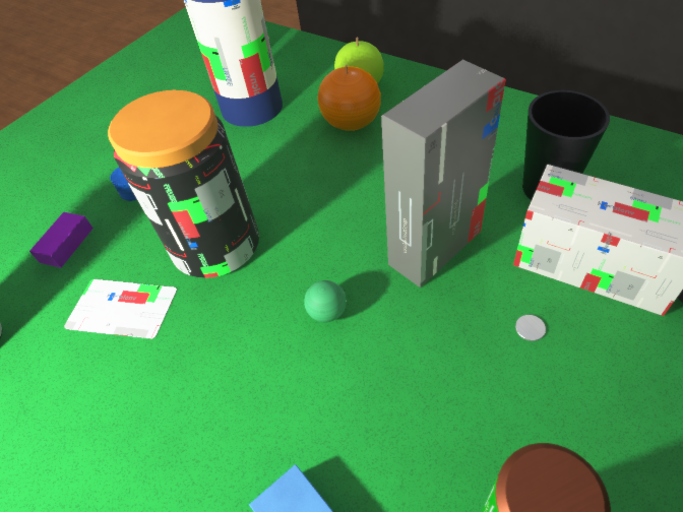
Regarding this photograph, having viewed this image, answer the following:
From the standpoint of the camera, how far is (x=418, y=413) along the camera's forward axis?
1.349 feet

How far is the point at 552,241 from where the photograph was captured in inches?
17.34

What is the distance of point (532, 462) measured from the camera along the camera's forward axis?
0.830 feet

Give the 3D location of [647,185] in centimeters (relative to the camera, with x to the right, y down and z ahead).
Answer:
(31.9, -7.4, 53.4)

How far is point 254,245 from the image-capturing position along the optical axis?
518mm

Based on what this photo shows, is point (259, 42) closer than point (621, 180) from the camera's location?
No

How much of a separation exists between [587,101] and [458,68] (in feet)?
0.551

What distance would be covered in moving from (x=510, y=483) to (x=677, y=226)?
0.276 metres

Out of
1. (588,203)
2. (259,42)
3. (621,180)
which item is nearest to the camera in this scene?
(588,203)

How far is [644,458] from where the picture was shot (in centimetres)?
37.2

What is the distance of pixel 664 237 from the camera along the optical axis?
39.9 cm

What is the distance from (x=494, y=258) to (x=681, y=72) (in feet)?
1.775

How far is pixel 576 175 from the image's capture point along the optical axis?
0.449 metres

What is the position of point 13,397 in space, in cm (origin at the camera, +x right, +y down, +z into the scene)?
(-26.6, 11.5, 45.7)

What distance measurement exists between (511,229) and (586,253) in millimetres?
95

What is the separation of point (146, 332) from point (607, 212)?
404 millimetres

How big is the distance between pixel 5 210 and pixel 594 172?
62.8cm

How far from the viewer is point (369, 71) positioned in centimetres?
63.7

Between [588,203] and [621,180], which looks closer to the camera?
[588,203]

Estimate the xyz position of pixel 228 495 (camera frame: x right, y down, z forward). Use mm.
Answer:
(-81, 171, 390)

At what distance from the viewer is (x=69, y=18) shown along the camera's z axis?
2.492 metres

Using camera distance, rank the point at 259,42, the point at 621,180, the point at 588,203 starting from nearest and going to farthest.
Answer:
the point at 588,203
the point at 621,180
the point at 259,42
